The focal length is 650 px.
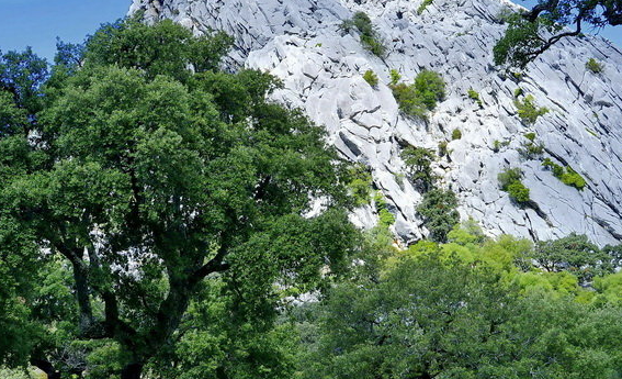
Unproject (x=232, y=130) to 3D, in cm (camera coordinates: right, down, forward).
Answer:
(-202, -158, 1713)

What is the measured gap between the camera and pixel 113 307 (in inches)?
675

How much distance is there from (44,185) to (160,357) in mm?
6241

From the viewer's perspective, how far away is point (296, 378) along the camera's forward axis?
28284mm

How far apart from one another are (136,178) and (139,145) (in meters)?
0.94

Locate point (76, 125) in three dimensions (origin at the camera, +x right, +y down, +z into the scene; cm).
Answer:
(-540, -153, 1561)

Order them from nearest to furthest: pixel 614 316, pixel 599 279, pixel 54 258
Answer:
pixel 54 258 → pixel 614 316 → pixel 599 279

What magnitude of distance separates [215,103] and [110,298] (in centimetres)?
555

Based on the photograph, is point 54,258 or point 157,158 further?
point 54,258

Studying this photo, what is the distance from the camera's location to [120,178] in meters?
14.6

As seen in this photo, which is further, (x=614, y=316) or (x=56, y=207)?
(x=614, y=316)

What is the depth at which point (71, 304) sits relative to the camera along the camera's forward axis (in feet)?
88.8

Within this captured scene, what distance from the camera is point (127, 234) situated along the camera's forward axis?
16693 millimetres

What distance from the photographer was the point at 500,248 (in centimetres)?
7763

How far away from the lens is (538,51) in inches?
357

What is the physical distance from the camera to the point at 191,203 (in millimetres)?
15908

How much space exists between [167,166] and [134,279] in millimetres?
4601

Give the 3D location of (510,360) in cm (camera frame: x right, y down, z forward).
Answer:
(618, 522, 2029)

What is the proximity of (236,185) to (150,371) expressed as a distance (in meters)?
12.8

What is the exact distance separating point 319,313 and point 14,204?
437 inches

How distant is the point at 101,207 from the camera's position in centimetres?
1551

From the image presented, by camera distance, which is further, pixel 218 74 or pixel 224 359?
pixel 224 359

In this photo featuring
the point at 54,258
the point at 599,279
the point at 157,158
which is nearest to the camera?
the point at 157,158
